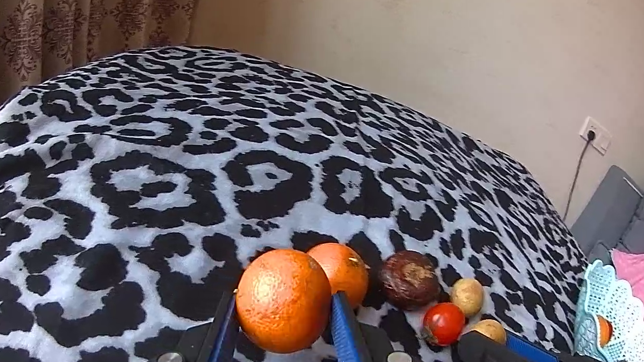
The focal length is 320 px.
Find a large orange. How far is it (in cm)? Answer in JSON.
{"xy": [283, 291], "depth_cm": 10.6}
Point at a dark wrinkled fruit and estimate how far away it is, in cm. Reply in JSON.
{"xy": [409, 279], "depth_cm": 18.1}
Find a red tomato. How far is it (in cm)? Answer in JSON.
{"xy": [443, 321], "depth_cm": 16.1}
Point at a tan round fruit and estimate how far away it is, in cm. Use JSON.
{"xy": [467, 293], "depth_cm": 18.4}
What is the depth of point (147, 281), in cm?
15.4
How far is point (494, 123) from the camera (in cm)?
86.2
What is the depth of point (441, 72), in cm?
83.3
